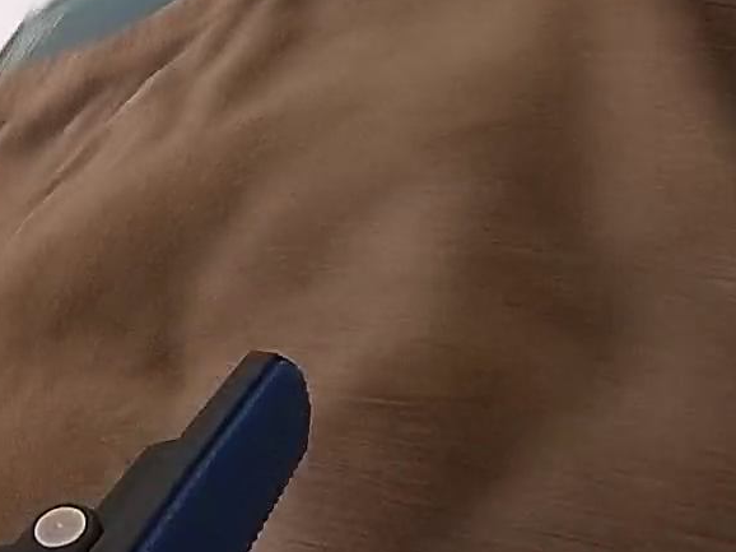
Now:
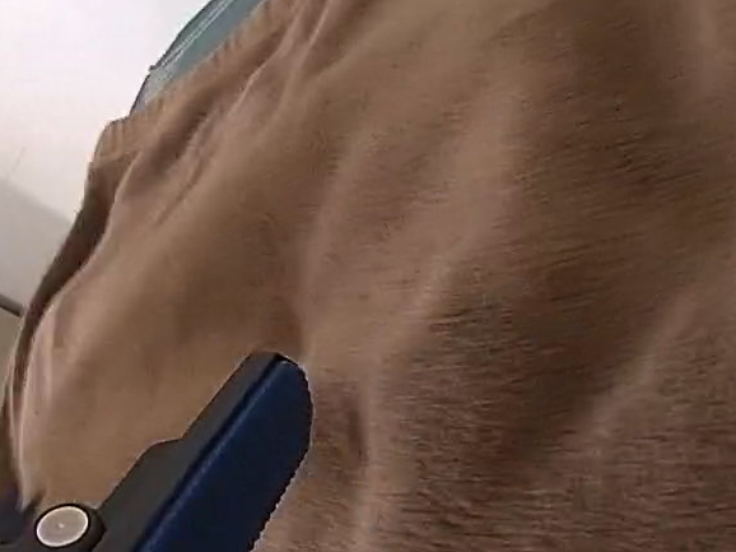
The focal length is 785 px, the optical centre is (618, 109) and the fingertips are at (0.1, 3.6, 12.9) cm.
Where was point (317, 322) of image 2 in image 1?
[206, 359]
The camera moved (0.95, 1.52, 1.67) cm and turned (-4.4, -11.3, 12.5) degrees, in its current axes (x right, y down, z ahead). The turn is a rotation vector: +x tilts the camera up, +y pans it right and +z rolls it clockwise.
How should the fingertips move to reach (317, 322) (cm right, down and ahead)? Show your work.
Same point in image 1: (206, 359)
Lens distortion: too large to triangulate
Depth by eye: about 14.8 cm
Right of the camera: about -6.2 cm
Down from the camera: about 4.4 cm
Offset = (right, down, depth) - fingertips = (-6.2, 4.4, 14.8) - (0.1, 3.6, 12.9) = (-6.3, 0.8, 1.9) cm
Between the fingers? no
